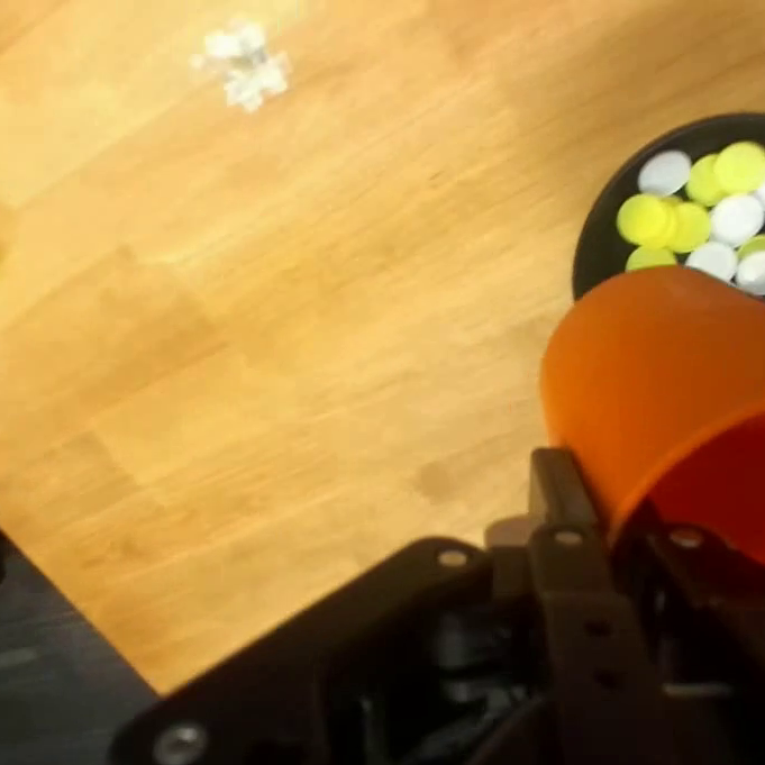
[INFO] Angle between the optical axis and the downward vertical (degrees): 31 degrees
